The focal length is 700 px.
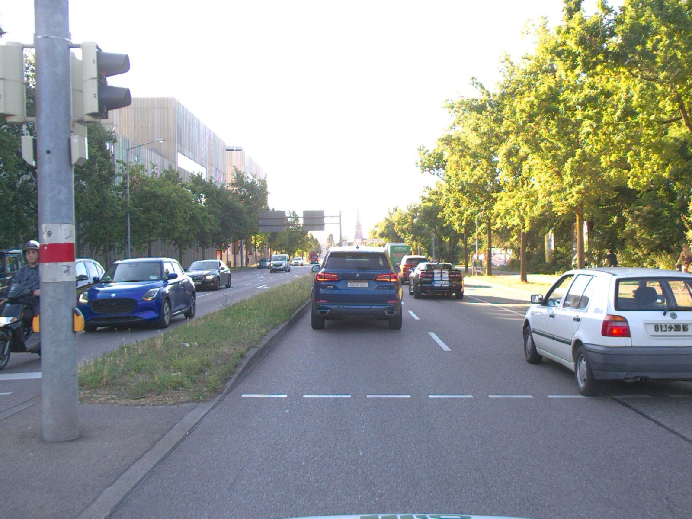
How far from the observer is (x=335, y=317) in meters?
13.9

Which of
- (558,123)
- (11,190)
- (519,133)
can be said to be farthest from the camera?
(11,190)

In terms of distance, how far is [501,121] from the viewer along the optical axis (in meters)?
26.4

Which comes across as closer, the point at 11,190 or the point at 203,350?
the point at 203,350

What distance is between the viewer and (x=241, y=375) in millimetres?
8876

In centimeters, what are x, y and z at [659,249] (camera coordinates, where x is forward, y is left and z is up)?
(3435, -1574, 46)

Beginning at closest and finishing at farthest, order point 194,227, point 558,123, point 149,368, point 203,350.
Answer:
point 149,368 < point 203,350 < point 558,123 < point 194,227

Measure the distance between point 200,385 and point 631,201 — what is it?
120ft

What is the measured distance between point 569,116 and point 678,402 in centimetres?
1467

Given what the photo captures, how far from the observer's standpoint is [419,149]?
167 ft

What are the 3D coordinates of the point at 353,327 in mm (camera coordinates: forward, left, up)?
(15606, -162, -1439)

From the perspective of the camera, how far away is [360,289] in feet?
45.8

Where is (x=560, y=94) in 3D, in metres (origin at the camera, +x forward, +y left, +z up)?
(20.93, -6.52, 4.77)

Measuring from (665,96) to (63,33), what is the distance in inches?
640

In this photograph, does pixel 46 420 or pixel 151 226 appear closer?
pixel 46 420

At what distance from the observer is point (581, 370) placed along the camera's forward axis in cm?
821

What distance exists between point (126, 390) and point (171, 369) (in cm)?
93

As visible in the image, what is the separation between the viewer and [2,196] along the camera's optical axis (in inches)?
1537

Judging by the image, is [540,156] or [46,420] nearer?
[46,420]

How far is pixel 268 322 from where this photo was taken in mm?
14117

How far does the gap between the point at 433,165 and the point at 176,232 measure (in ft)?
81.7

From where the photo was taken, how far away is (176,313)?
16.2m

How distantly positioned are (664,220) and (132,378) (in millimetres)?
32891
